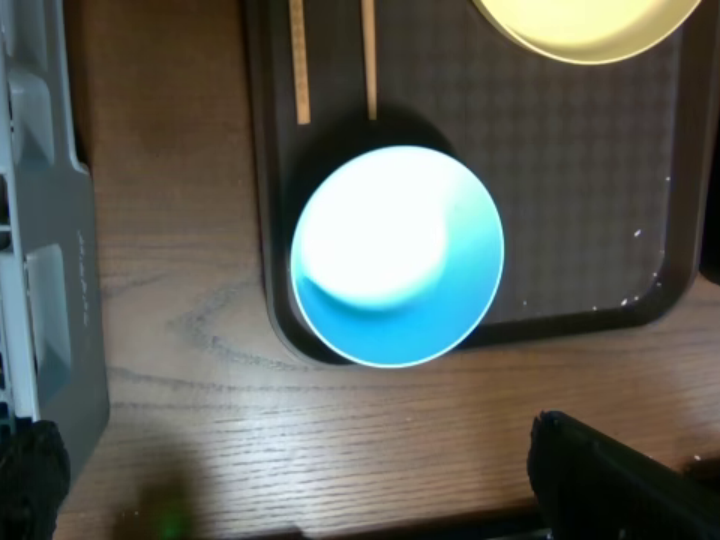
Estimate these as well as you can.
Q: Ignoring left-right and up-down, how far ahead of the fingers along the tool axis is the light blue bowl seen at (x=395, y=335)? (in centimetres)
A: 17.3 cm
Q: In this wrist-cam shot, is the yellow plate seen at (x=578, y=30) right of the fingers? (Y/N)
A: Y
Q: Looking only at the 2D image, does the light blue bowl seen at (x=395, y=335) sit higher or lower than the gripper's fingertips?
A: higher
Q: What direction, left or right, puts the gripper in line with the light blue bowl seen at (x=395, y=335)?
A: right
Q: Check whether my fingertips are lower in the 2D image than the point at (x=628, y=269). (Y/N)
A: Y
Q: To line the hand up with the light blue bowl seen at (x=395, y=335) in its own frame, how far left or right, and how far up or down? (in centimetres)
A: right by 6.4 cm, down by 8.9 cm
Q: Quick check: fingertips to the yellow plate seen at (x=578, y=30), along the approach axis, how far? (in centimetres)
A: 26.6 cm
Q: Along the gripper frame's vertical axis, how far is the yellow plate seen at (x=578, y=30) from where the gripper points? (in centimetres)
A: up by 7.5 cm
